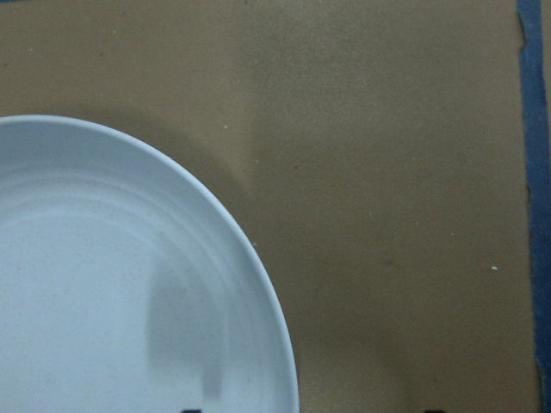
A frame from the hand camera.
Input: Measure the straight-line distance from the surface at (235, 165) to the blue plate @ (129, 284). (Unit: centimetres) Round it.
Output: The real-world distance between the surface at (235, 165) and the blue plate @ (129, 284) is approximately 7 centimetres.
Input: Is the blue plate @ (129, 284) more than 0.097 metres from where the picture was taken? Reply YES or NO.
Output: YES
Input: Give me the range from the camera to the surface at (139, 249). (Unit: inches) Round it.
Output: Looking through the camera, the surface at (139, 249) is about 7 inches away.
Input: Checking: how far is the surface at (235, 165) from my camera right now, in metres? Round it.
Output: The range from the camera to the surface at (235, 165) is 0.18 metres.
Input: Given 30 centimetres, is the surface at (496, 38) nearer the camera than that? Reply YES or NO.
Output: YES
